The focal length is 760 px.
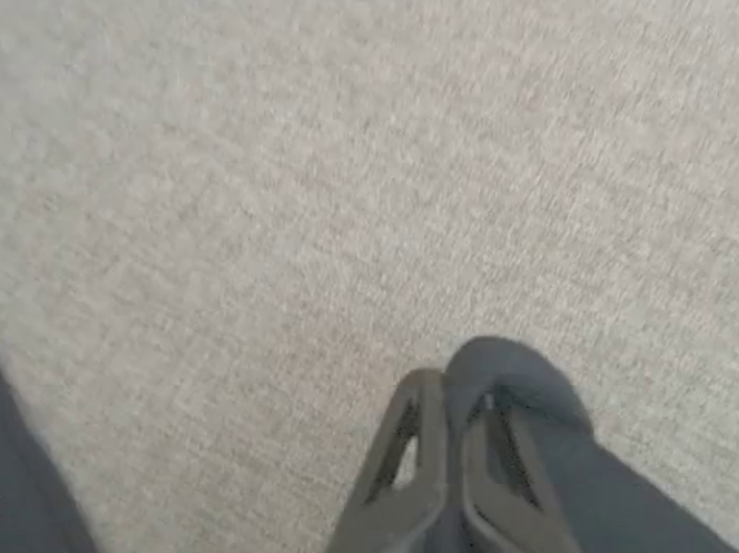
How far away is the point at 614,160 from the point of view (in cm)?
17.3

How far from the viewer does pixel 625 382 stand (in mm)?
153

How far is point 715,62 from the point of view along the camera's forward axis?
184 millimetres

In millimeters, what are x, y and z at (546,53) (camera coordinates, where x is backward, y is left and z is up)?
(-186, -44, 54)

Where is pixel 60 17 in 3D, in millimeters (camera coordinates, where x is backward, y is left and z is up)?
(-195, 75, 63)

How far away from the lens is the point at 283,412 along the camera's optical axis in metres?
0.15

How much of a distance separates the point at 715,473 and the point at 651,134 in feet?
0.26

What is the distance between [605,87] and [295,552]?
0.417 ft

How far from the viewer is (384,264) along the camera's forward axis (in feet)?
0.54

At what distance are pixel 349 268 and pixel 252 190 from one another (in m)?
0.03

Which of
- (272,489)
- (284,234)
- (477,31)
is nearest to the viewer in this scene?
(272,489)

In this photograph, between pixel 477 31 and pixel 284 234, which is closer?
pixel 284 234

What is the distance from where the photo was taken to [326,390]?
0.15 meters

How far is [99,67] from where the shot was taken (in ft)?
0.62

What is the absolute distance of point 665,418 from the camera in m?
0.15

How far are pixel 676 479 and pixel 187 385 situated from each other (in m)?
0.10

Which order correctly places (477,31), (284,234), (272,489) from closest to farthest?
(272,489), (284,234), (477,31)

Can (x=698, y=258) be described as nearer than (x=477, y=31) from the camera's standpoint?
Yes

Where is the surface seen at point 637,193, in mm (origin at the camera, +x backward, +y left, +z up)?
(-170, -61, 19)

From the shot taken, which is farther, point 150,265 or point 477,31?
point 477,31

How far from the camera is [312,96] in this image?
18.3 centimetres

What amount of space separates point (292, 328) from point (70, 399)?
47mm

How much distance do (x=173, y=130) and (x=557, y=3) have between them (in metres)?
0.10
